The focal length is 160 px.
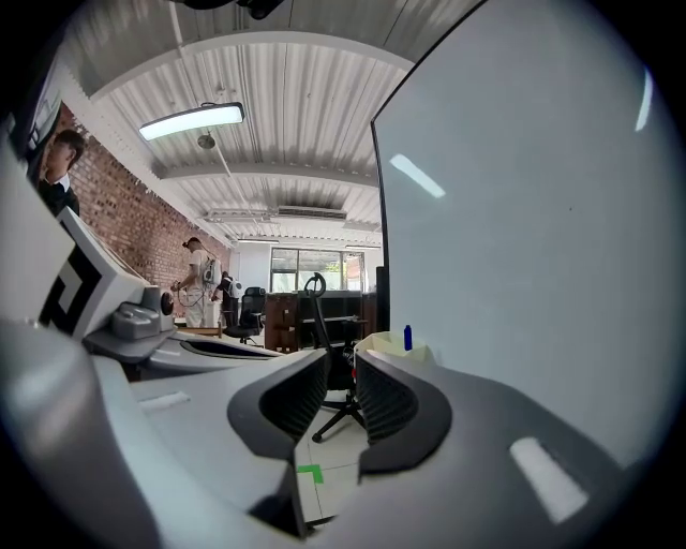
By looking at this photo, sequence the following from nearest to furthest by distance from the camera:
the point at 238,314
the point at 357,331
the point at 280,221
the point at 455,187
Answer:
the point at 455,187 < the point at 357,331 < the point at 238,314 < the point at 280,221

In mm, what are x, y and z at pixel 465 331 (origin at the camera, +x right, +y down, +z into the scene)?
(190, 94, 207)

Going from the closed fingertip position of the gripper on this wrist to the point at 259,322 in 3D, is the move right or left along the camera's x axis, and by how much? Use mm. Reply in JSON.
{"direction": "left", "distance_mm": 1325}

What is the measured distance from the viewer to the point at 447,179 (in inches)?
9.61

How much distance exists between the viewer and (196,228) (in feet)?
9.03

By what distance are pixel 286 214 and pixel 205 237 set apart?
2.20 metres

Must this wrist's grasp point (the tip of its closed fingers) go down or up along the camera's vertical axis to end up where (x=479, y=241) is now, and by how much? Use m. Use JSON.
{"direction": "up", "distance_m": 0.097}

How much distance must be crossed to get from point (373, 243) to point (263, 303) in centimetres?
338.7

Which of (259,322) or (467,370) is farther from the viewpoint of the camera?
(259,322)

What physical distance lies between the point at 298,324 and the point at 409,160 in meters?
1.53

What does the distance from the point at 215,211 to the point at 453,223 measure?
4268mm

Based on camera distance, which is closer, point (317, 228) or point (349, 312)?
point (349, 312)

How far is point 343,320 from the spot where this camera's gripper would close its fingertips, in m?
1.64

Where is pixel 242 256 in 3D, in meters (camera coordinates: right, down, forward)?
(-2.966, -0.437, 4.336)

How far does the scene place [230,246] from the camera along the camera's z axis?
4.23 meters

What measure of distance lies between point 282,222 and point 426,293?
3.52 metres

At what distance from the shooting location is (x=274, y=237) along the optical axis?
4.35m

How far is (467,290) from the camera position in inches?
8.37

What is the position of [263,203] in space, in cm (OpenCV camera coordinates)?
(-165.9, -142.1, 301.8)

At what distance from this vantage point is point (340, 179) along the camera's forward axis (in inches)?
88.76

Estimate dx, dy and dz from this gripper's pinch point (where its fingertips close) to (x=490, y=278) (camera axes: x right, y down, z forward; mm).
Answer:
(213, -44, 74)

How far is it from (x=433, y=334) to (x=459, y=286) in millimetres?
100

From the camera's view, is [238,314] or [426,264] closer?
[426,264]

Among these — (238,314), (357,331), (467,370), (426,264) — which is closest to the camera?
(467,370)

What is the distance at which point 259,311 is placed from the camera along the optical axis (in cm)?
252.6

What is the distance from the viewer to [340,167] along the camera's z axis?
2.19 m

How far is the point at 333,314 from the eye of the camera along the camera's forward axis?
1.80 m
